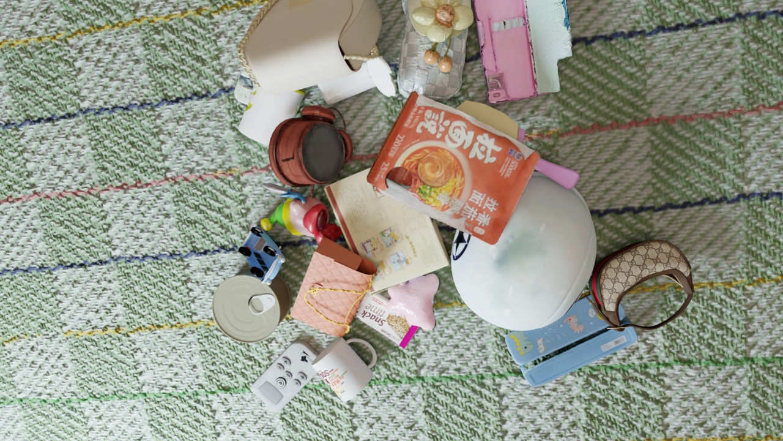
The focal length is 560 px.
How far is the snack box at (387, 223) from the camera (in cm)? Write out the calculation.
Edges: (363, 170), (411, 279)
Actual span across the line of sight ~ 20.8 cm
Span in the image = sqrt((411 - 363)**2 + (279 - 170)**2) = 119 px
Depth = focal length * actual span / span in the image = 560 * 20.8 / 119 = 97.9 cm
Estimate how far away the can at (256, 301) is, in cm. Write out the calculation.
Edges: (212, 305), (290, 305)
Actual span across the line of sight ~ 14.5 cm
Span in the image = 290 - 212 = 78 px
Depth = focal length * actual span / span in the image = 560 * 14.5 / 78 = 104.1 cm
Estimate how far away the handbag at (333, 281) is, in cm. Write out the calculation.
Edges: (350, 251), (314, 328)
Actual span across the line of sight ~ 14.9 cm
Span in the image = sqrt((350 - 314)**2 + (328 - 251)**2) = 85 px
Depth = focal length * actual span / span in the image = 560 * 14.9 / 85 = 98.2 cm
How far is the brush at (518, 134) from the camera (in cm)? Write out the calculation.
Edges: (466, 100), (575, 185)
Actual span across the line of sight ~ 22.1 cm
Span in the image = sqrt((575 - 466)**2 + (185 - 100)**2) = 138 px
Depth = focal length * actual span / span in the image = 560 * 22.1 / 138 = 89.7 cm
